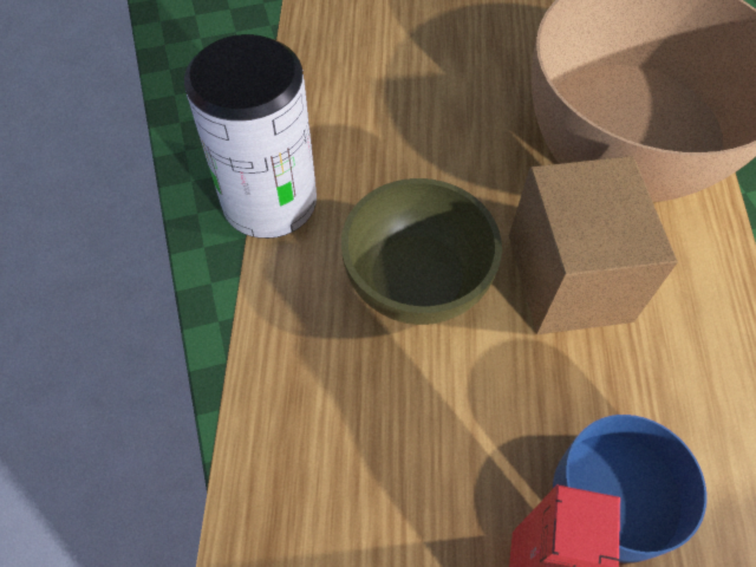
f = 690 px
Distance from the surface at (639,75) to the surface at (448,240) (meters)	0.227
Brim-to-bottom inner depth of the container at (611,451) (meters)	0.030
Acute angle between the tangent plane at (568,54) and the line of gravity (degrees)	22
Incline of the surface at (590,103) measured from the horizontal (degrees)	0
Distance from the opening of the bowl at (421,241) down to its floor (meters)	0.038
